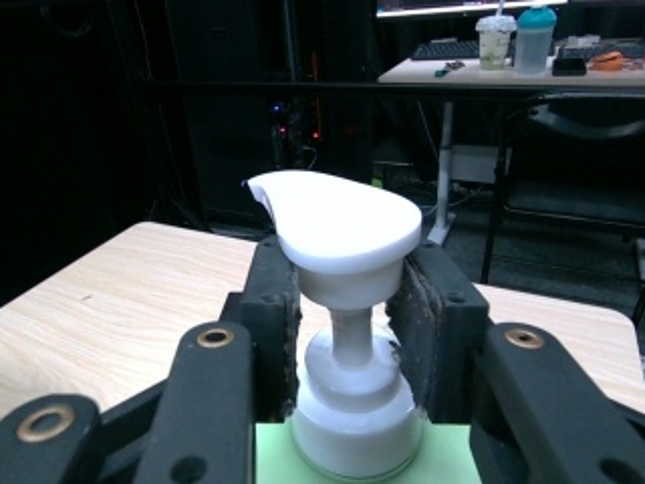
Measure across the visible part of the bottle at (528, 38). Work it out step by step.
Physical size ≈ 8.2 cm
Opposite edges: (516, 37), (550, 42)
Apparent size = √((550 − 516)² + (42 − 37)²) = 34 px
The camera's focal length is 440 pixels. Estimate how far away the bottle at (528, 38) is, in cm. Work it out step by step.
Distance = focal length × physical size / apparent size = 440 × 8.2 / 34 = 106.1 cm
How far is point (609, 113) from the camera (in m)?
1.04
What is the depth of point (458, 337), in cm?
7.6
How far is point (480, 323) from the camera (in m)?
0.08
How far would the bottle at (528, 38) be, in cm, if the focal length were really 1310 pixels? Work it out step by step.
Distance = focal length × physical size / apparent size = 1310 × 8.2 / 34 = 315.9 cm
